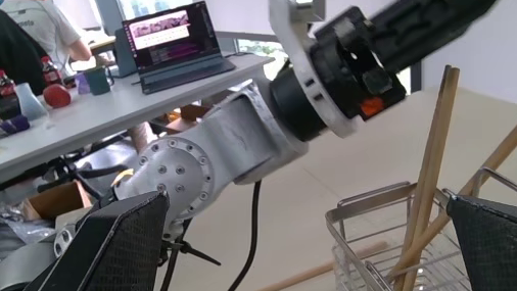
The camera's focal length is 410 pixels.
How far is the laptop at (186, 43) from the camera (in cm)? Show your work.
Real size ≈ 31.0 cm
Edge pixels: (134, 58), (216, 35)
Size in the image = sqrt((216 - 134)^2 + (58 - 35)^2) = 85 px
Distance from the camera = focal length * real size / size in the image = 410 * 31.0 / 85 = 149.5 cm
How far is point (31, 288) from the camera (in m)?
0.060
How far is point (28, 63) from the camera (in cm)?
151.5
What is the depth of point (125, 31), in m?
1.446
